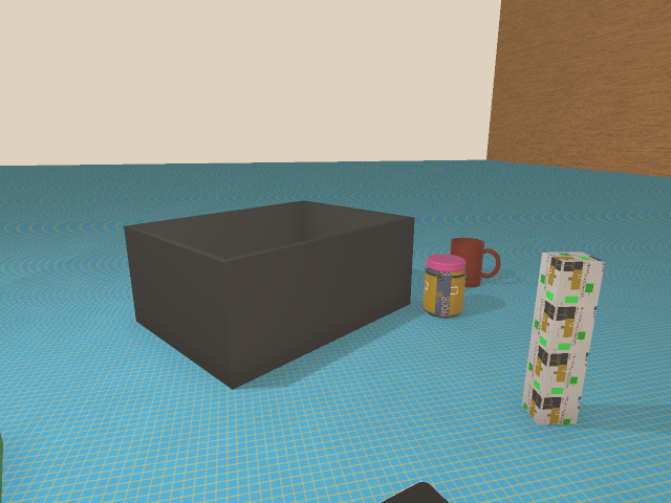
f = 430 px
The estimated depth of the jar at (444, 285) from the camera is 74cm.
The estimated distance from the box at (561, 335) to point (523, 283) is 52cm.
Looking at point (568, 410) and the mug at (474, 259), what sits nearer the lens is point (568, 410).
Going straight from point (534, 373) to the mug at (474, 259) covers 43cm.
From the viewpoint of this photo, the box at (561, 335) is 45cm away.
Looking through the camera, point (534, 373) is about 49cm away.
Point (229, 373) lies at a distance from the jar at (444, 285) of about 39cm.
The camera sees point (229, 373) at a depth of 54cm.
